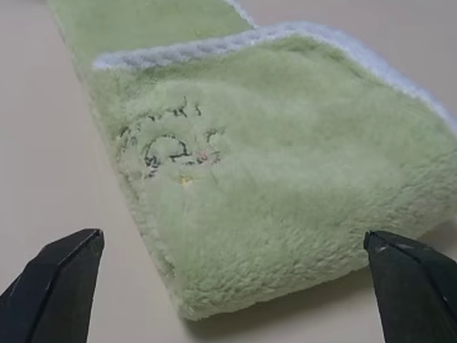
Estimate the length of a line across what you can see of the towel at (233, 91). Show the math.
True span ~ 10.4 cm
Edges: (105, 143), (358, 42)
Apparent span = sqrt((358 - 105)**2 + (143 - 42)**2) = 272 px
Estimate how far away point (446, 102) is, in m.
0.281
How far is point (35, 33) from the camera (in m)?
0.312
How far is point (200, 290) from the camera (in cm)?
13.9
